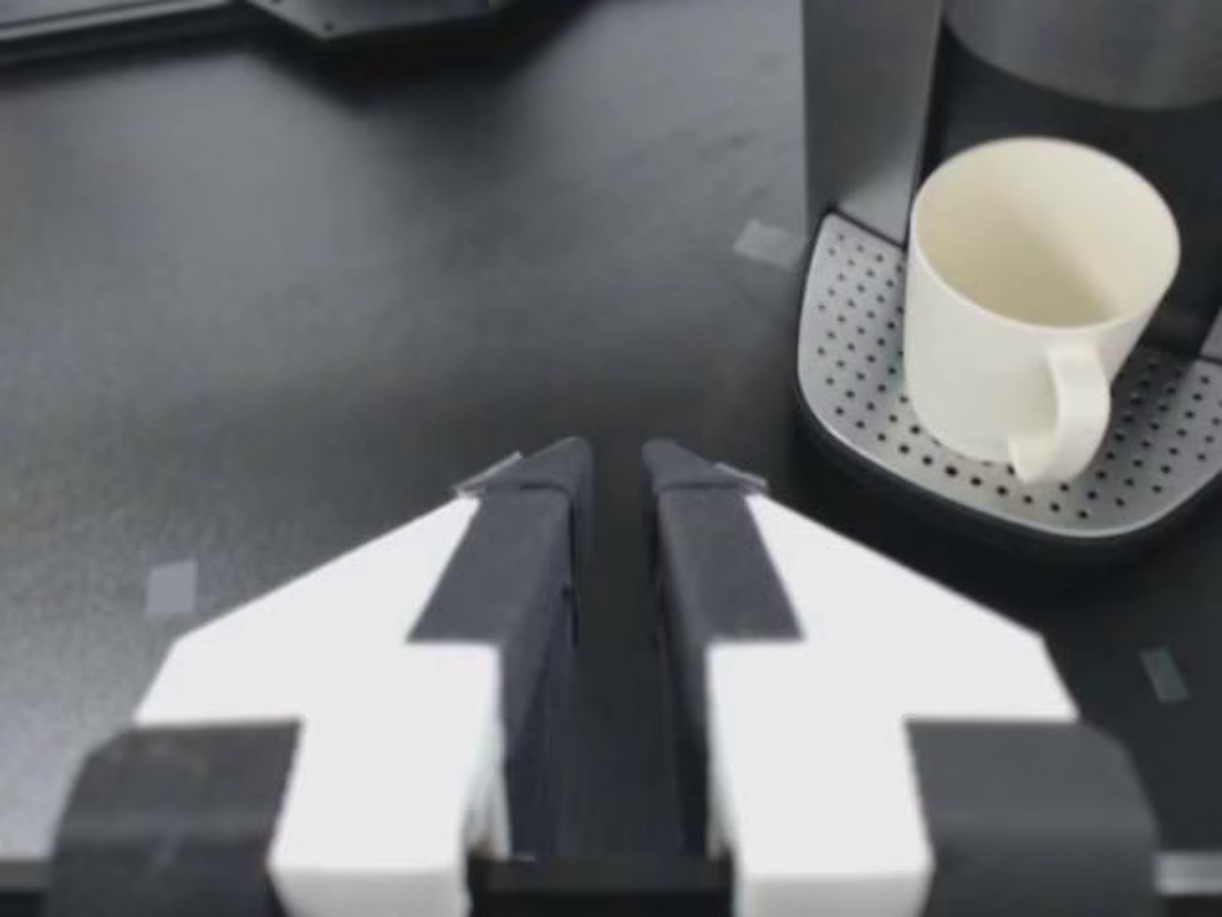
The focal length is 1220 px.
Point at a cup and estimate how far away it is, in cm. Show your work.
Pixel: (1041, 243)
Endpoints: (952, 448), (1085, 145)
Size in the image = √((1085 - 952)² + (448 - 145)²) = 331 px
Actual size ≈ 10.8 cm
Depth = focal length × actual size / size in the image = 1220 × 10.8 / 331 = 39.8 cm
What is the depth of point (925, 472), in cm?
43.1
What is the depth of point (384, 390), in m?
0.51
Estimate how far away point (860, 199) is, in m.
0.48
